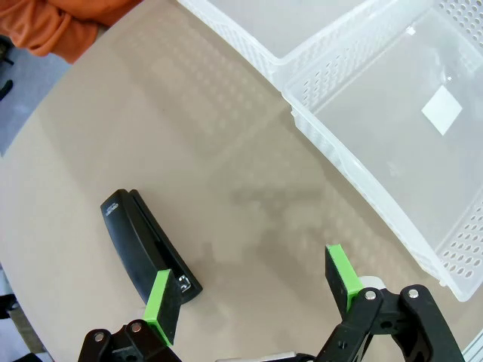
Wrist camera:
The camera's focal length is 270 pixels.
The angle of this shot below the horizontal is 79 degrees.
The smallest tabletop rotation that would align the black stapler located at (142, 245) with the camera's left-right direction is 54 degrees.
